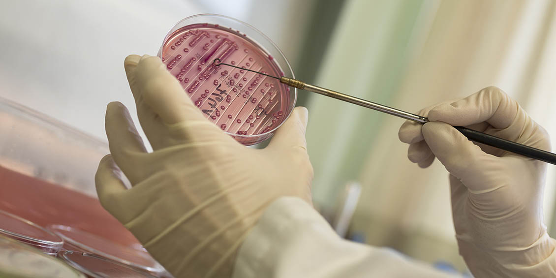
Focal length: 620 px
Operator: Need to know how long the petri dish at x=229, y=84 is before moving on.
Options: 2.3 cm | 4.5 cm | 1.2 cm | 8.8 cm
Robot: 8.8 cm
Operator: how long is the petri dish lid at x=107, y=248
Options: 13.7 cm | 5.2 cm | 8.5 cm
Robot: 8.5 cm
